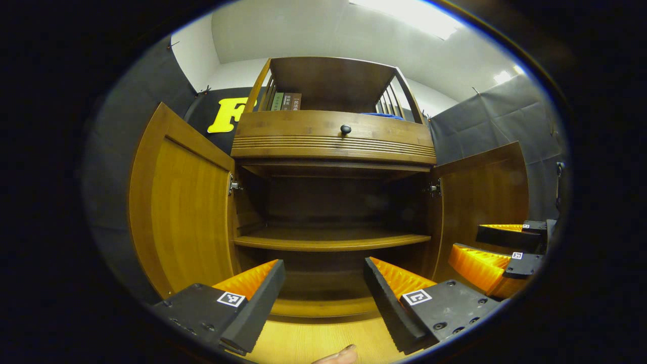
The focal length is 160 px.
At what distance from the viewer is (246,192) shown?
438 mm

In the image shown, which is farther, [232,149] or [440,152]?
[440,152]

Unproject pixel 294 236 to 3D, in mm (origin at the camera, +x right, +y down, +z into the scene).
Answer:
(-82, 180, 451)

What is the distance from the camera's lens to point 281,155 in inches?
14.34

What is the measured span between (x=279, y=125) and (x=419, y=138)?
1.304 feet

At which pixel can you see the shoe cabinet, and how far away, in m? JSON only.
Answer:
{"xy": [333, 151], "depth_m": 0.371}

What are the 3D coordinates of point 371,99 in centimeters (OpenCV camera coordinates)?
(28.5, -55.0, 79.3)

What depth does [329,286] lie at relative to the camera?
0.539 meters

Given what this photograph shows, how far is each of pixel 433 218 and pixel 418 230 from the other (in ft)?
0.288

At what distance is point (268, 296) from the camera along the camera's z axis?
3.54 inches

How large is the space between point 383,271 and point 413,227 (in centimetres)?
46.7

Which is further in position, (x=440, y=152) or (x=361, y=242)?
(x=440, y=152)

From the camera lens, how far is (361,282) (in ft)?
1.846

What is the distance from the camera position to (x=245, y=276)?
3.89 inches

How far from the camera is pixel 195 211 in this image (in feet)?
0.619

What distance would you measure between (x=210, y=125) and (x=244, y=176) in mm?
747

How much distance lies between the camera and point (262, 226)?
59.3cm

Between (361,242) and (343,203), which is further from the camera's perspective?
(343,203)
